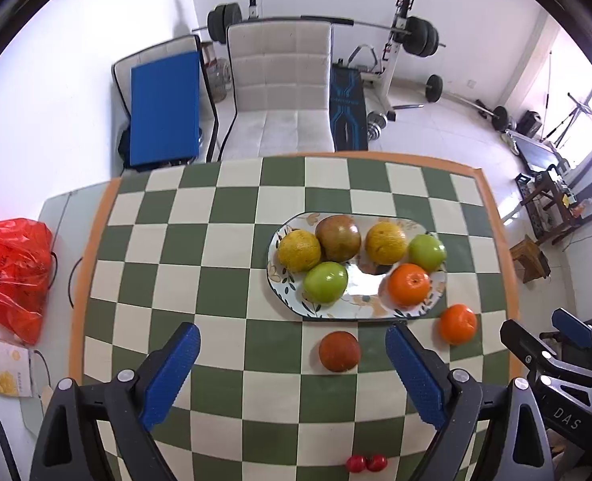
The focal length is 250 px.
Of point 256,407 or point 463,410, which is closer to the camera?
point 463,410

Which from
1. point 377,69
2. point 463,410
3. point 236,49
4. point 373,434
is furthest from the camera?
point 377,69

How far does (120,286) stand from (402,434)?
525 millimetres

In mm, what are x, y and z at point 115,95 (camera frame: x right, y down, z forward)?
(-771, -644, 702)

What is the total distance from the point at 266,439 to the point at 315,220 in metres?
0.34

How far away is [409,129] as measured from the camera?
5.136 ft

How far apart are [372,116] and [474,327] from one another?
1562mm

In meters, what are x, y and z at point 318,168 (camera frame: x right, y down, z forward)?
(0.042, -0.134, 0.442)

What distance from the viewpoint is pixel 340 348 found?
27.2cm

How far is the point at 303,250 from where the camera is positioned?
0.31m

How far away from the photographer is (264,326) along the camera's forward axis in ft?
1.08

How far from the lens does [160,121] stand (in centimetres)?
74.6

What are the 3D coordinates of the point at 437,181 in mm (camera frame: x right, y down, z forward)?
(295, -127, 441)

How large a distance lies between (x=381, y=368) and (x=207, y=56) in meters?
2.02

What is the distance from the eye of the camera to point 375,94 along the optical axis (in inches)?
69.69

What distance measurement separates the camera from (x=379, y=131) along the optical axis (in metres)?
1.39

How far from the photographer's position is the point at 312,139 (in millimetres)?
887

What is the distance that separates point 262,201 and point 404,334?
349mm

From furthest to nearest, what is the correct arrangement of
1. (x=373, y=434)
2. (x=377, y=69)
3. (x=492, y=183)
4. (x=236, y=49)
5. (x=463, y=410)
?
1. (x=377, y=69)
2. (x=492, y=183)
3. (x=236, y=49)
4. (x=373, y=434)
5. (x=463, y=410)

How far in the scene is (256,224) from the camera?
0.39 meters

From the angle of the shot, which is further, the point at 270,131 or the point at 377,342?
the point at 270,131

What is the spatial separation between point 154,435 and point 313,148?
941mm

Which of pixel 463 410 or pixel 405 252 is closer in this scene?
pixel 463 410
